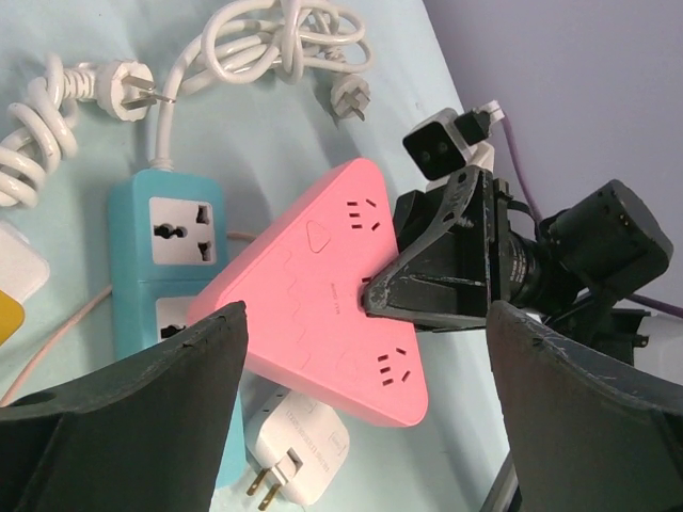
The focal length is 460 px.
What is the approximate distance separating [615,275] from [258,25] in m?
0.283

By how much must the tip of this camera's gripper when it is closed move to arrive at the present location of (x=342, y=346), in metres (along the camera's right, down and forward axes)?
(-0.008, 0.024, 0.073)

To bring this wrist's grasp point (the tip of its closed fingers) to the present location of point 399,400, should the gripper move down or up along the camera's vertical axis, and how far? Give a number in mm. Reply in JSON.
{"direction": "down", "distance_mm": 55}

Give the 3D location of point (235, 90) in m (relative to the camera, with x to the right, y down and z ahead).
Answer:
(-0.072, -0.113, 0.318)

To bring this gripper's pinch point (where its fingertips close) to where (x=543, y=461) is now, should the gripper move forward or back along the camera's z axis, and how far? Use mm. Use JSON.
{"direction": "back", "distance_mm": 51}

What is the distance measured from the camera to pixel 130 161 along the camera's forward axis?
0.257 metres

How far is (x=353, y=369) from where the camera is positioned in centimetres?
22.3

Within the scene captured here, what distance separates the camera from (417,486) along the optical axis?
0.369 metres

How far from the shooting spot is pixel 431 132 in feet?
1.039

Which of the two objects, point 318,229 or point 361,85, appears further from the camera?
point 361,85

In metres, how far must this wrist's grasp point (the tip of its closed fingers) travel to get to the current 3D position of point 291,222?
0.085

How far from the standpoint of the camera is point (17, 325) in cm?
13.4

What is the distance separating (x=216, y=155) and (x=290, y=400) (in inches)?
6.31

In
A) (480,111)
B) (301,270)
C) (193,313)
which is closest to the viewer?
(193,313)

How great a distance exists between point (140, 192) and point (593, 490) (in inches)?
8.41

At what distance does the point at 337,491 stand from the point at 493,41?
1.704ft

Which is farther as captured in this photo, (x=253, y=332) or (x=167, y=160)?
(x=167, y=160)

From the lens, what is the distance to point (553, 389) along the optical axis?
3.65 inches

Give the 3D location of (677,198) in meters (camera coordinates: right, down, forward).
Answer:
(0.382, -0.065, 0.495)

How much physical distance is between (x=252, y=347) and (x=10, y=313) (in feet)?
0.279

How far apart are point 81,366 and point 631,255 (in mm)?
320

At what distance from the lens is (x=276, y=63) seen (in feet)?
1.004

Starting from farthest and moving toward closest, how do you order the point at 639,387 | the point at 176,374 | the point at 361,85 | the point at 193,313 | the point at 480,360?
the point at 480,360, the point at 361,85, the point at 193,313, the point at 176,374, the point at 639,387

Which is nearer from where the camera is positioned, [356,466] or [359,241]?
[359,241]

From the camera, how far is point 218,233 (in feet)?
0.818

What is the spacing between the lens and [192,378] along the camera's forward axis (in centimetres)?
10.5

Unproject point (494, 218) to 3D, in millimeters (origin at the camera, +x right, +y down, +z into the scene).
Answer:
(96, -24, 282)
